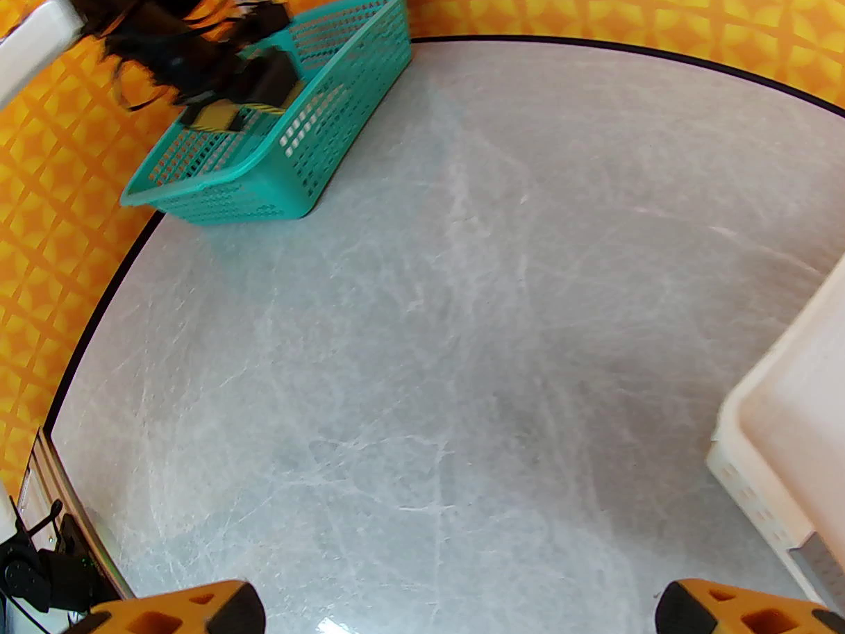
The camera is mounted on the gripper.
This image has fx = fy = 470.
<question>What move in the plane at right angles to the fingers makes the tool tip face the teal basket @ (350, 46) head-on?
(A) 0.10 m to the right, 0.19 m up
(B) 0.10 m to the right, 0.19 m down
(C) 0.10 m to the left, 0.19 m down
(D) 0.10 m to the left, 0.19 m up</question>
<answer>D</answer>
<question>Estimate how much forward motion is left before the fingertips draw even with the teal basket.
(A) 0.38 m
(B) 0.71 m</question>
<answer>A</answer>
